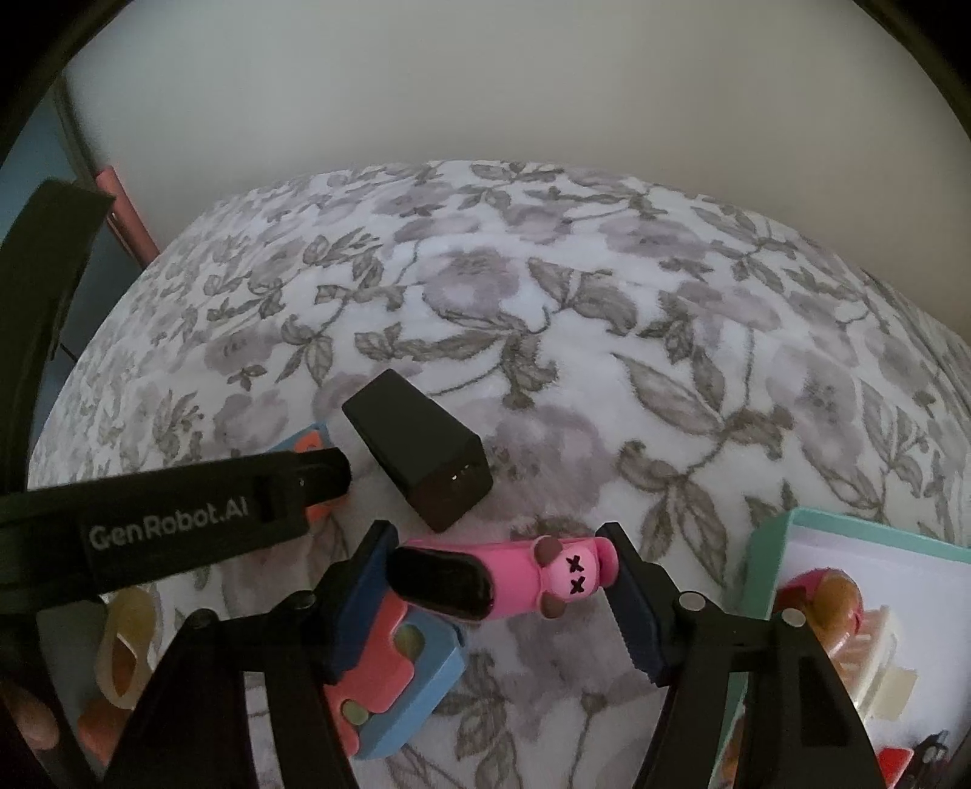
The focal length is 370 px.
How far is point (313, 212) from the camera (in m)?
0.315
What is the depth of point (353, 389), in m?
0.182
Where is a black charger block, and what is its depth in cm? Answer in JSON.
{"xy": [436, 461], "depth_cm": 11.2}
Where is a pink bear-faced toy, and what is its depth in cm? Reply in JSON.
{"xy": [493, 579], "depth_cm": 7.6}
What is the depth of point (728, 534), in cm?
12.2
